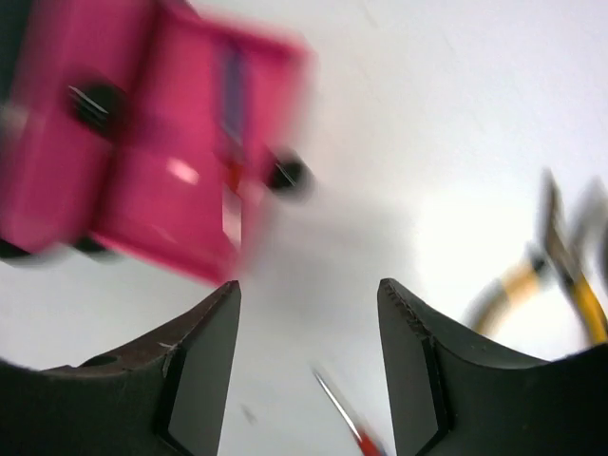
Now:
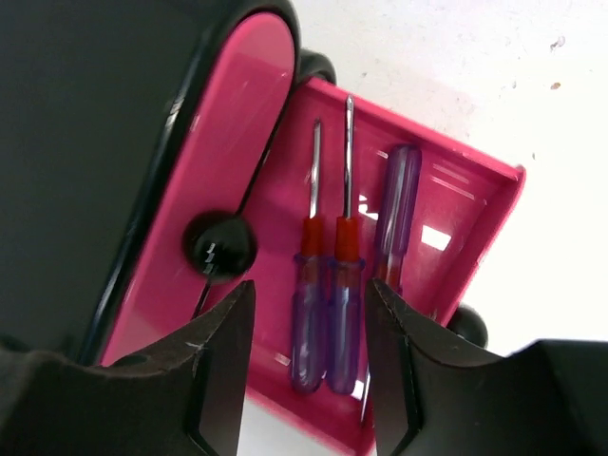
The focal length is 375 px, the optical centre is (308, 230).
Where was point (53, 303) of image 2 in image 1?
out of view
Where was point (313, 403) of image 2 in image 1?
[192, 252]
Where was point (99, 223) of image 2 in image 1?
out of view
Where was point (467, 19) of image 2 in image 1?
out of view
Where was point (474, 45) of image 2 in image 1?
out of view
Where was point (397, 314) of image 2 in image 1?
on the gripper
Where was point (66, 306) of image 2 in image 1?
out of view
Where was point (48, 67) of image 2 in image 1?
out of view
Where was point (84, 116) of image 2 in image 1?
out of view
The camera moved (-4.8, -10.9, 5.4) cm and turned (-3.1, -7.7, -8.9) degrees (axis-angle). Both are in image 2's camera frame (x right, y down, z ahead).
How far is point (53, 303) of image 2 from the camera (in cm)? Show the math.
Match in image 1: out of view, so can't triangulate
Depth by eye: about 14.9 cm
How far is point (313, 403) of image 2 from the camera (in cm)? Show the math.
Match in image 1: (192, 252)
Lens distortion: small
Without the rotation = (192, 252) rotated by (3.1, 7.7, 8.9) degrees = (245, 218)
Disparity in y = 218 - 403 = -185 px
Pixels from centre = 218 - 230 = -12 px
Depth = (focal length * move down - pixels from centre * move ahead) / disparity = (375 * (-10.9) - (-12) * 5.4) / (-185) = (-4087.5 - (-64.8)) / (-185) = -4022.7 / (-185) = 21.7 cm
